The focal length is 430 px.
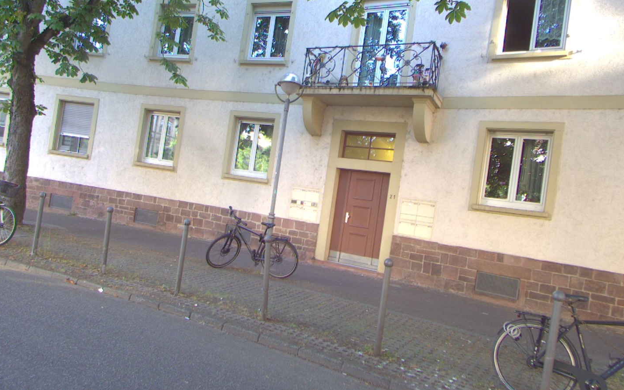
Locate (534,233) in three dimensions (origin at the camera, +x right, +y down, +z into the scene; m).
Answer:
(4.27, 0.70, 8.45)

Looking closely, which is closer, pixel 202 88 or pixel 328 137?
pixel 328 137

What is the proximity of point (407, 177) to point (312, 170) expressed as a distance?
2349mm

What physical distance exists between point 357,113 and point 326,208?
2308 millimetres

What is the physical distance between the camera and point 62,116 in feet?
43.7

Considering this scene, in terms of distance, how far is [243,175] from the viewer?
11.7 metres

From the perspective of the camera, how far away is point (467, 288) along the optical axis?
29.1 feet

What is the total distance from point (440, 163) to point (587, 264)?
3.24 meters

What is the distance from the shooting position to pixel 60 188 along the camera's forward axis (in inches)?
511

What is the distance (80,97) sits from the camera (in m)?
13.1

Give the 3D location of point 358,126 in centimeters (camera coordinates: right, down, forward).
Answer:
(109, -158, 1036)

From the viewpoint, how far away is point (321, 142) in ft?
35.2

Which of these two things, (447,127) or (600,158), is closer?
(600,158)

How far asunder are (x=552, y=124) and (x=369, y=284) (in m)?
4.61

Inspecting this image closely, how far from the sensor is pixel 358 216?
10.5 metres

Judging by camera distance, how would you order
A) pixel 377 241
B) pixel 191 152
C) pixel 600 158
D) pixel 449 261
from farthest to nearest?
pixel 191 152 → pixel 377 241 → pixel 449 261 → pixel 600 158

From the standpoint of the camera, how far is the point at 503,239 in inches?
343

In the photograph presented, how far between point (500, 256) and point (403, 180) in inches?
98.9

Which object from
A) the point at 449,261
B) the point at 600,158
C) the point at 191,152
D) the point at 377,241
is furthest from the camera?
the point at 191,152

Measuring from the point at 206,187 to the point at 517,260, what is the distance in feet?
25.5

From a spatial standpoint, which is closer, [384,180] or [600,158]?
[600,158]

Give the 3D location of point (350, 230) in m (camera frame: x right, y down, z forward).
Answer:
(0.93, 0.84, 10.48)

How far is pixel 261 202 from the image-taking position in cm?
1124
